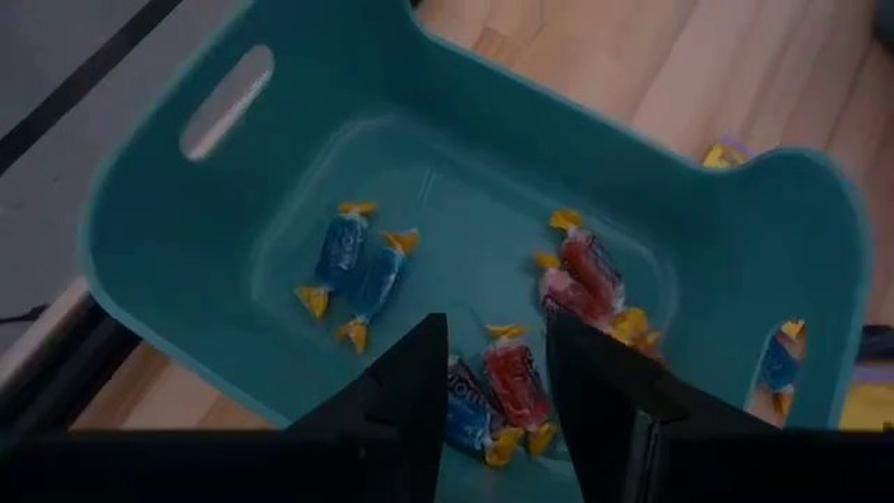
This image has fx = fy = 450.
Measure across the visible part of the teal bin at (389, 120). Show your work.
Real span ≈ 21.9 cm
Edge pixels: (88, 211), (864, 215)
Apparent span = sqrt((864 - 88)^2 + (215 - 211)^2) = 776 px
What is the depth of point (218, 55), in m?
0.141
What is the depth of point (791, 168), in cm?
14.6
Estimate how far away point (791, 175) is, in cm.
14.6
